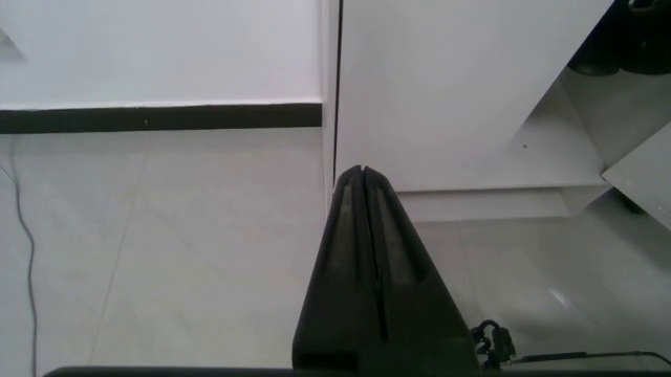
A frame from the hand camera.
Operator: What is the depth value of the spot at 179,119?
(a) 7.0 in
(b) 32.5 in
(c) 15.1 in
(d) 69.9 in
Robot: b
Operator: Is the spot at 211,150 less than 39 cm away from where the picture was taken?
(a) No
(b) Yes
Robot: a
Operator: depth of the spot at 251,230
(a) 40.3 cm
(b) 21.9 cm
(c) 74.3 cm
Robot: c
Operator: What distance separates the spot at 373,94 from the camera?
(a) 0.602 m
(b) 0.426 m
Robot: b
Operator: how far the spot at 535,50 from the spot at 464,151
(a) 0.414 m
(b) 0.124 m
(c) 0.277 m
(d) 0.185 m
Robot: d
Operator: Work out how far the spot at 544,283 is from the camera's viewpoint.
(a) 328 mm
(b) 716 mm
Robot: b
